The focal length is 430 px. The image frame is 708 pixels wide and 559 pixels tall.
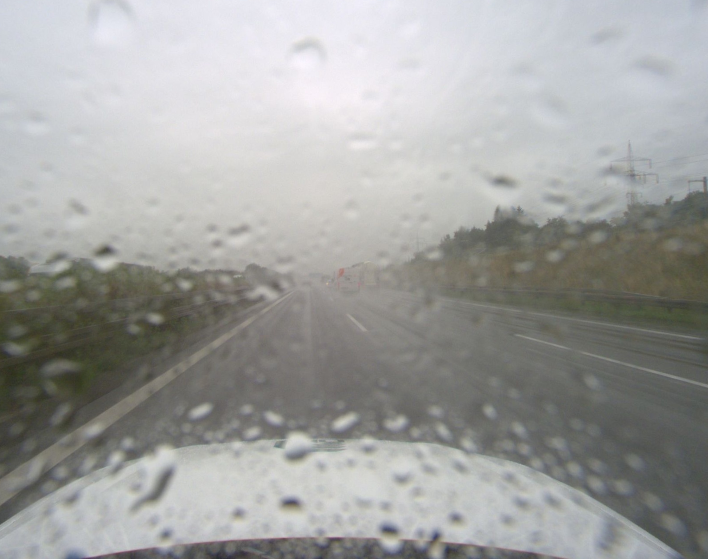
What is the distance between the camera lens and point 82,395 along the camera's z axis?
590 cm

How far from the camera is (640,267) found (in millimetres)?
26065

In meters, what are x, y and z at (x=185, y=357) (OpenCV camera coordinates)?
(-3.37, 1.50, 8.10)

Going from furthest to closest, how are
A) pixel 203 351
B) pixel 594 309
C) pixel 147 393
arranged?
pixel 594 309, pixel 203 351, pixel 147 393

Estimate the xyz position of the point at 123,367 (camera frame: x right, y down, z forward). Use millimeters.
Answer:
(-4400, 1632, 7648)

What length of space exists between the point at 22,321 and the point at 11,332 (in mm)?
204

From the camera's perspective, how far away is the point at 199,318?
13900 millimetres

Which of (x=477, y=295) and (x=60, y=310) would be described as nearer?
(x=60, y=310)

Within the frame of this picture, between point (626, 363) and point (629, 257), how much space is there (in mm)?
22994

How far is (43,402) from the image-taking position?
17.4ft

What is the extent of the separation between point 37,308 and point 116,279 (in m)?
2.58

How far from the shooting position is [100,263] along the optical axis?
334 inches

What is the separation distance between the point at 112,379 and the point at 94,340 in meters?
0.85

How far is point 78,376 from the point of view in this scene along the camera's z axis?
5989 mm

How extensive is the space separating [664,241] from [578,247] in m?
7.84

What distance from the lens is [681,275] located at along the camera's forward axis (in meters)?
22.7

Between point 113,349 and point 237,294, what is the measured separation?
53.5 feet

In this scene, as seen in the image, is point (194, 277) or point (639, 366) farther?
point (194, 277)

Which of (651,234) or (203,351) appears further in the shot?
(651,234)

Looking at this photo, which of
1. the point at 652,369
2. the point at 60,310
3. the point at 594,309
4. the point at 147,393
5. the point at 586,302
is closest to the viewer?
the point at 147,393

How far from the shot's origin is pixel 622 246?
30.4 metres

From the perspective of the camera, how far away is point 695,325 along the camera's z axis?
14.8 m

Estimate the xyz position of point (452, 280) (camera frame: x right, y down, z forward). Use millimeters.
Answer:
(8144, 85, 39120)
